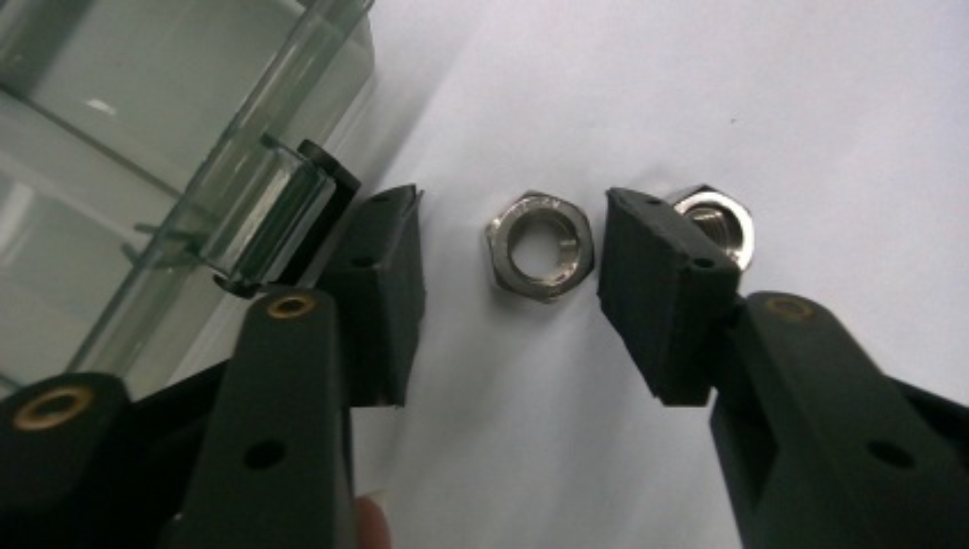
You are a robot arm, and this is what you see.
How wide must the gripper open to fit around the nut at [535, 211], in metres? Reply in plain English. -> The nut at [535, 211] is roughly 0.022 m across.
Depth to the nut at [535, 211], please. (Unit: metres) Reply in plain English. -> From the lens, the nut at [535, 211] is about 0.098 m away.
